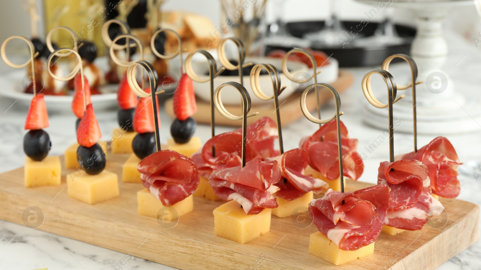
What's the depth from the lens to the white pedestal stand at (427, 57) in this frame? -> 35.7in.
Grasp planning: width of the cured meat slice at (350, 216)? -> 1.8in.
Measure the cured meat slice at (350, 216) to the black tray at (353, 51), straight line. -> 22.5in.
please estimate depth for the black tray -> 43.9in.
